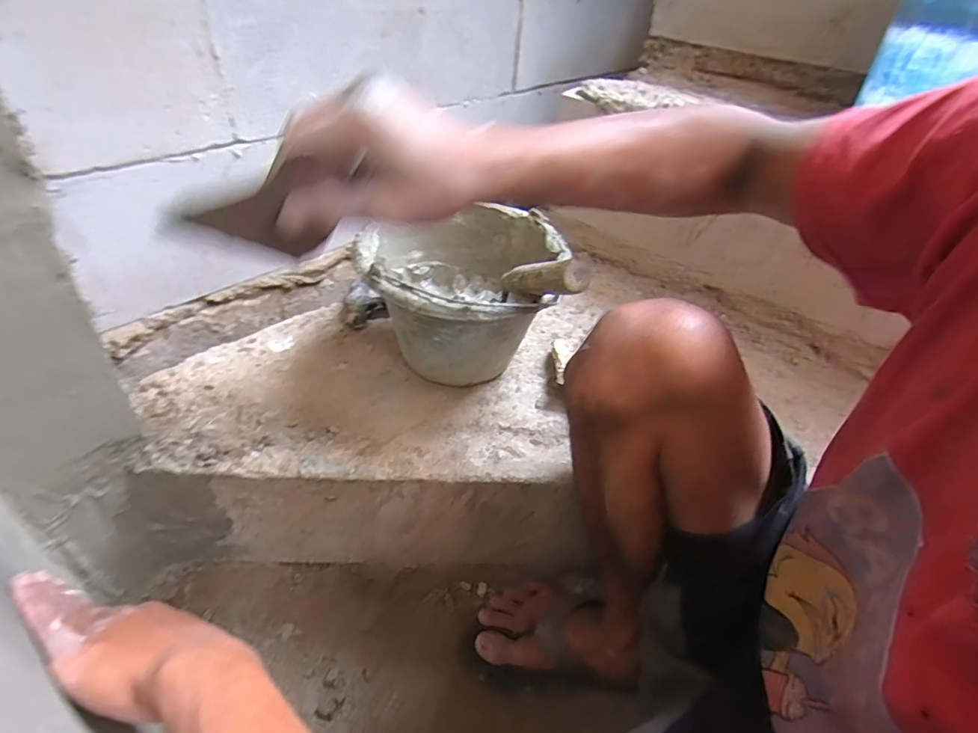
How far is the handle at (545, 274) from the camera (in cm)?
49.7
